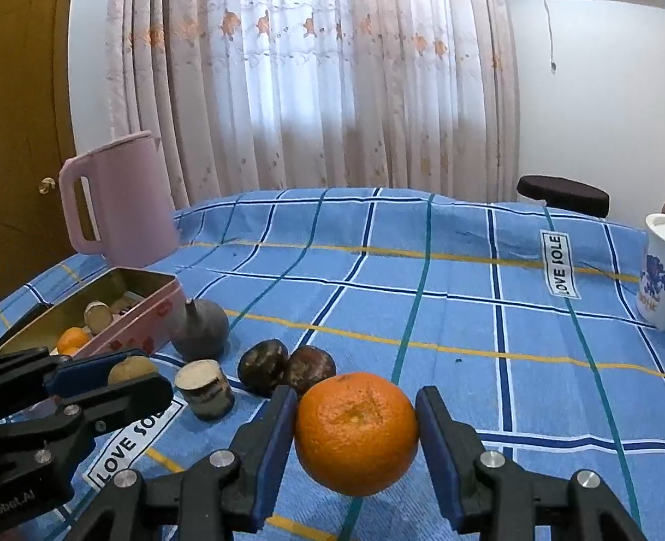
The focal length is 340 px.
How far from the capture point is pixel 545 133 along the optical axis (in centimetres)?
191.2

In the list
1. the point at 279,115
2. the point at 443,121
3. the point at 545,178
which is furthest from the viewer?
the point at 545,178

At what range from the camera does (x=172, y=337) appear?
0.801 ft

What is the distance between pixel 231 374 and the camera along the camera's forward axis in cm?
23.8

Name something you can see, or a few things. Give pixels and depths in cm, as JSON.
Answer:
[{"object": "pink jug", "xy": [118, 199], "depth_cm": 44.2}, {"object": "dark stool", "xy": [563, 194], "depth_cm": 153.0}, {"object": "cut pale stub", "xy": [204, 388], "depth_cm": 18.8}]

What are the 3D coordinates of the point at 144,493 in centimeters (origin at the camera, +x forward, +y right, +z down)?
(6.0, -4.8, 5.3)

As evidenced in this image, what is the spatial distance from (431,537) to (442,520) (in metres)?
0.011

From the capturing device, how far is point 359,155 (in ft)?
4.728

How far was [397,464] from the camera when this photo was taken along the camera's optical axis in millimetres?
94

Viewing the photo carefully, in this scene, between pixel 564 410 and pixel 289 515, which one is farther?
pixel 564 410

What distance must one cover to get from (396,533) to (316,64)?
1436 mm

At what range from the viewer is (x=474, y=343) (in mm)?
237

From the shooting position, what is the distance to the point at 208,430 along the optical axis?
188 millimetres

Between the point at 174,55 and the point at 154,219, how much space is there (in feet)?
2.635

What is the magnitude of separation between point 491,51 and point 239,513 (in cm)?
243.7

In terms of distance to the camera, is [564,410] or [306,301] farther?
[306,301]

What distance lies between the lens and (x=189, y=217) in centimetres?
58.2

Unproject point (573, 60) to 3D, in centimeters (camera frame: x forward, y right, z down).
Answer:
(152.4, 159.6, -152.4)
